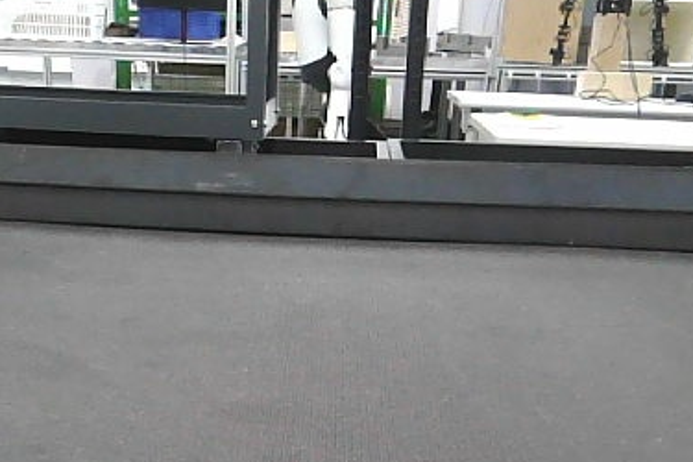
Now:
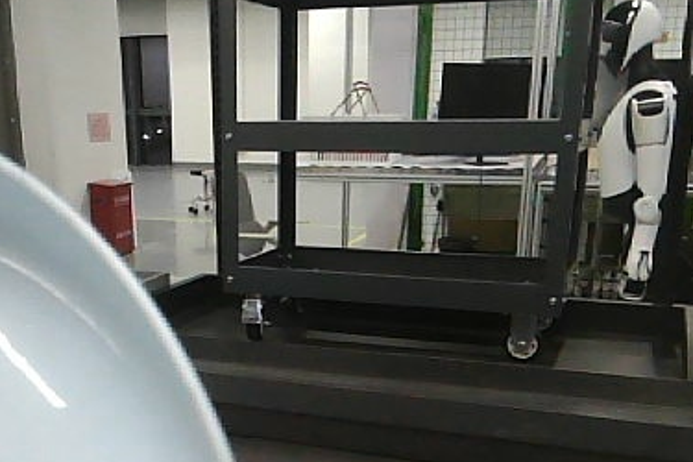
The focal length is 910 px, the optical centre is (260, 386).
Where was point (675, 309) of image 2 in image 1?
[367, 143]
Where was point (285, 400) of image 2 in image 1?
out of view
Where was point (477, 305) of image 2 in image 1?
[182, 130]
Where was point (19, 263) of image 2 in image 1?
out of view
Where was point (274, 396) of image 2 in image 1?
out of view
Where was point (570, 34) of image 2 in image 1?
out of view
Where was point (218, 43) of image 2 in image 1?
out of view
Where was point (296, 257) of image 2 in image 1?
out of view
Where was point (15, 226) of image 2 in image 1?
out of view
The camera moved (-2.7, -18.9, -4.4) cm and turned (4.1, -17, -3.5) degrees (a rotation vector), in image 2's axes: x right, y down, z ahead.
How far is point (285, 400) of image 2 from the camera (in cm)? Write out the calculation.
Match in image 1: out of view, so can't triangulate
Depth ≈ 110.0 cm
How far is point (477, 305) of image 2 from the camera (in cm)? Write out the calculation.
Match in image 1: (182, 130)
Lens distortion: small
Corrected for the turn = (182, 130) rotated by (-4.1, 17, 3.5) degrees = (468, 199)
Disparity in y = 199 − 305 = -106 px
Pixels from centre = 199 − 386 = -187 px
Depth = (focal length × move down − pixels from centre × move ahead) ÷ disparity = (910 × (-18.9) − (-187) × (-4.4)) ÷ (-106) = (-17199 − 822.8) ÷ (-106) = -18021.8 ÷ (-106) = 170.0 cm
